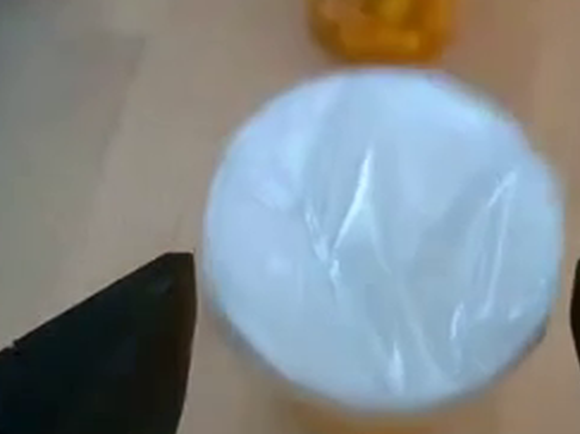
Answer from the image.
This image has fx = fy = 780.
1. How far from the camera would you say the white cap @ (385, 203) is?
10.0 centimeters.
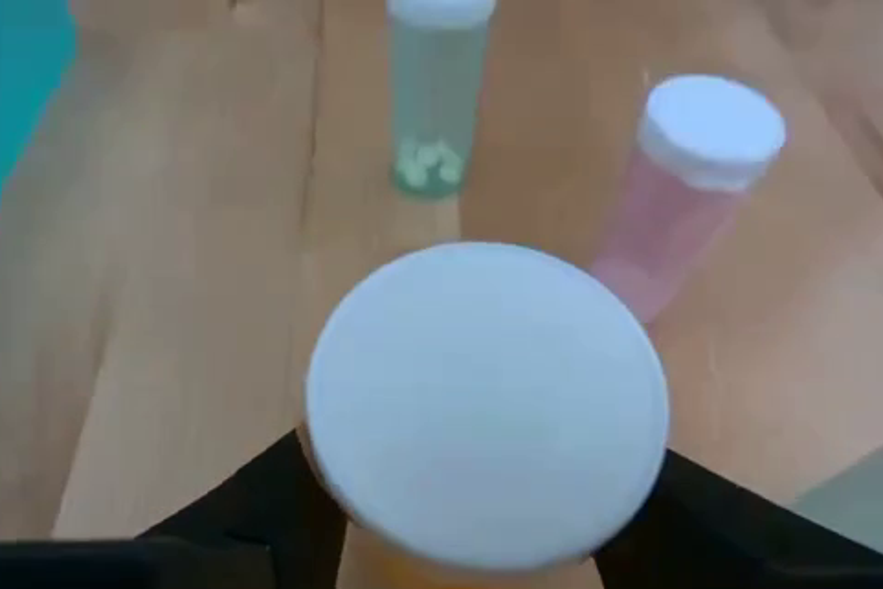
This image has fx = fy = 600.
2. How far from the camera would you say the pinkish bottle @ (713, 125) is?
11.8 centimeters.
